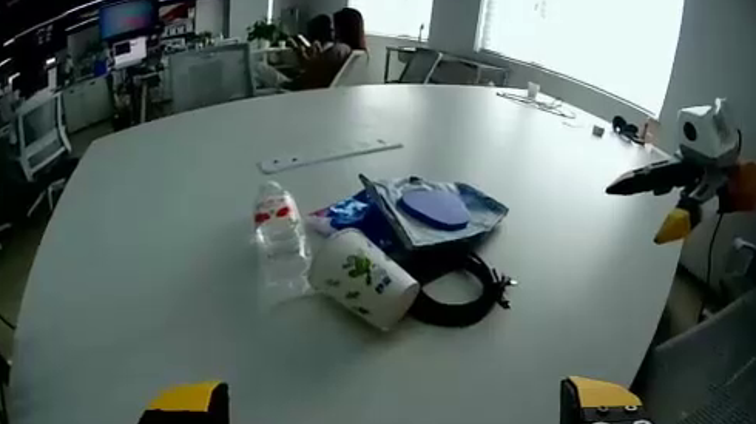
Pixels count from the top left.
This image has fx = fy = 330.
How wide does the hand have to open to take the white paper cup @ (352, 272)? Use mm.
56 millimeters.

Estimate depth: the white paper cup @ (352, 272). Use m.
0.271 meters.

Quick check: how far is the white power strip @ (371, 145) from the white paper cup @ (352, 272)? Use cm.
43.8 centimeters.

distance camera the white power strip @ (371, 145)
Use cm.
64.7 centimeters.

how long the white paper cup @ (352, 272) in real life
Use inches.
3.6 inches.

